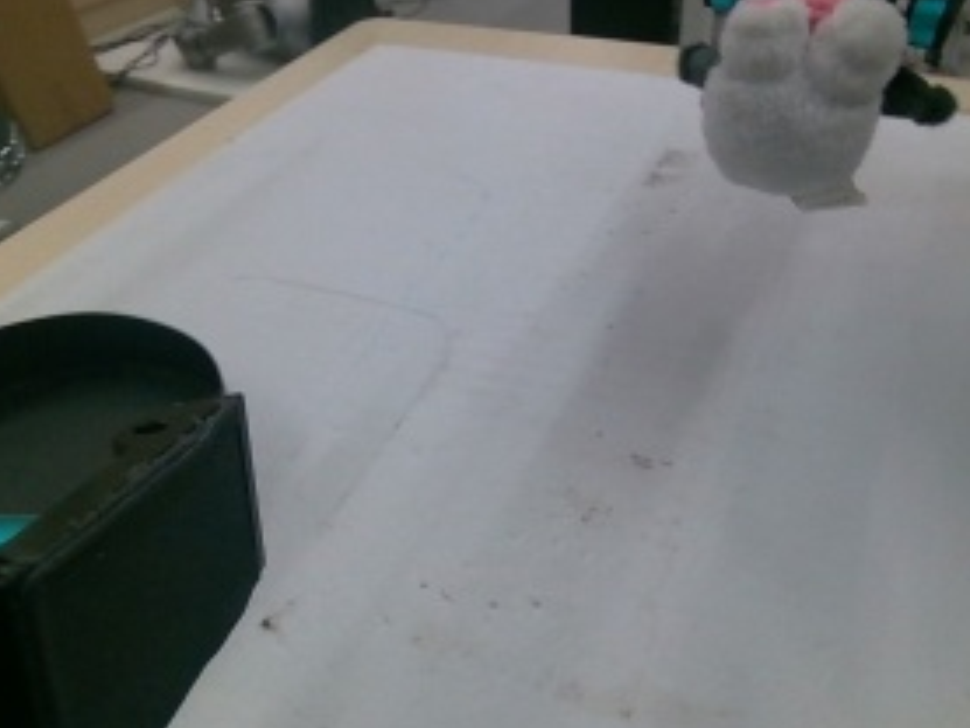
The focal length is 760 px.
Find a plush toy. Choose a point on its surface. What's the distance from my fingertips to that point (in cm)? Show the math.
Where the fingertips would meet: pixel (608, 435), depth ~ 11.4 cm
Plush toy: pixel (803, 78), depth ~ 19.8 cm
Ahead = object depth - fingertip depth = 19.8 - 11.4 = 8.4 cm
Right of the fingertips ~ 5.8 cm
Down from the fingertips ~ -8.8 cm
Distance = sqrt(ahead**2 + right**2 + down**2) = sqrt(8.4**2 + 5.8**2 + (-8.8)**2) = 13.5 cm
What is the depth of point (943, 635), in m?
0.242
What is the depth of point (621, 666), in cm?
23.7
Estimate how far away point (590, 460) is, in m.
0.299
